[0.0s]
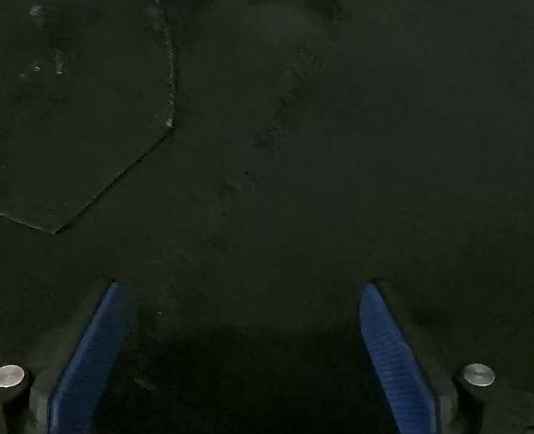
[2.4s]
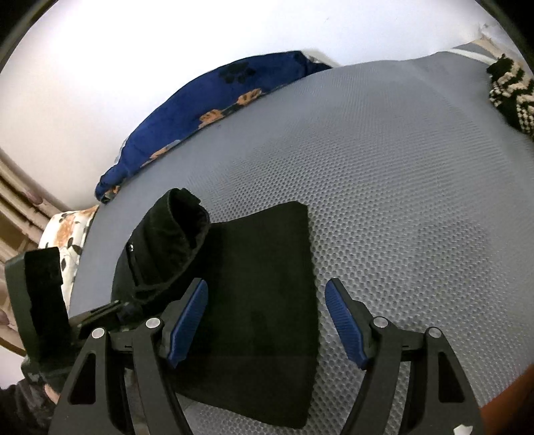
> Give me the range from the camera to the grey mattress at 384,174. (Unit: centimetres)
18.4 cm
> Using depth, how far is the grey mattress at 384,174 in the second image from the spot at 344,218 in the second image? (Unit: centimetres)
6.9 cm
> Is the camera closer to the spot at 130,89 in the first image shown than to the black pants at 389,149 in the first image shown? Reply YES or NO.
NO
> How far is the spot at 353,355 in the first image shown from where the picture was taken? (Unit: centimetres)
12.8 cm
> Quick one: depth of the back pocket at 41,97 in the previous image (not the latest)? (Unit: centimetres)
17.5 cm
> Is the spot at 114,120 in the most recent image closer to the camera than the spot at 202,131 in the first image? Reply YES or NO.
NO
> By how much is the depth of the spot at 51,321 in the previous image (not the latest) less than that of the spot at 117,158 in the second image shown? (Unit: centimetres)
35.0 cm
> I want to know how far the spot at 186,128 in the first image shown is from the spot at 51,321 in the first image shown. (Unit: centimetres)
8.9 cm
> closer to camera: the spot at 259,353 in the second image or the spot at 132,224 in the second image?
the spot at 259,353 in the second image
